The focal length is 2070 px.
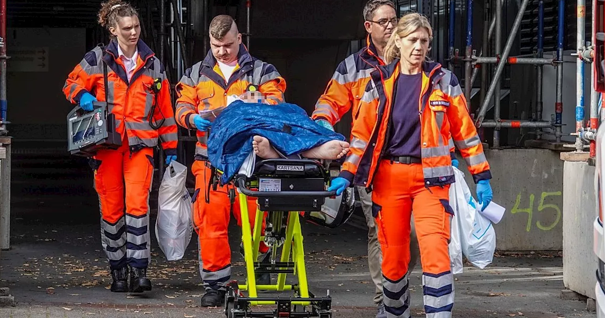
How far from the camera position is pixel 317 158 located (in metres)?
10.8

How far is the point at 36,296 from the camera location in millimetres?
14529

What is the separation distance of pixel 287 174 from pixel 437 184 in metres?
0.94

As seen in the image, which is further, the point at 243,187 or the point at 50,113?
the point at 50,113

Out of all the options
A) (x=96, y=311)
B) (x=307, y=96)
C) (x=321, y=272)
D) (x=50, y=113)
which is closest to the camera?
(x=96, y=311)

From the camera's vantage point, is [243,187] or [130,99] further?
[130,99]

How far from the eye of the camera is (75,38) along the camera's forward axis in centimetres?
5783

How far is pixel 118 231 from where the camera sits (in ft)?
48.4

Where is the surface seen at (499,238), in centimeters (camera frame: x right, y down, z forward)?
(180, 73, 1890)

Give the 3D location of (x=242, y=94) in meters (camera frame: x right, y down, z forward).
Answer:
(-0.38, -0.42, 13.34)

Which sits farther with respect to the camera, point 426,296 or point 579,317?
point 579,317

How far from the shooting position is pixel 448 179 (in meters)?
11.0

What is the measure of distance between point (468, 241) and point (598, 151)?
3.66m

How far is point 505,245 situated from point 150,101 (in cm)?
539

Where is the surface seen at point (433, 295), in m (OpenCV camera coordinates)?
(0.68, 0.71, 10.78)

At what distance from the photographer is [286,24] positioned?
27.6 metres

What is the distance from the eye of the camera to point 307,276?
16.6 metres

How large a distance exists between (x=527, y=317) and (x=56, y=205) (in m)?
13.7

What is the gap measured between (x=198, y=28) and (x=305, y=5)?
1.68 metres

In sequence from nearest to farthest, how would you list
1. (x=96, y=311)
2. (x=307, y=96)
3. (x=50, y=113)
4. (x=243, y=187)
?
(x=243, y=187) < (x=96, y=311) < (x=307, y=96) < (x=50, y=113)

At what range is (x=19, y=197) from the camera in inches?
1114

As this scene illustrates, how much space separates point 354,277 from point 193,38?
10.2 metres

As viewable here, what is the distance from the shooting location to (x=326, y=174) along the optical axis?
1069cm
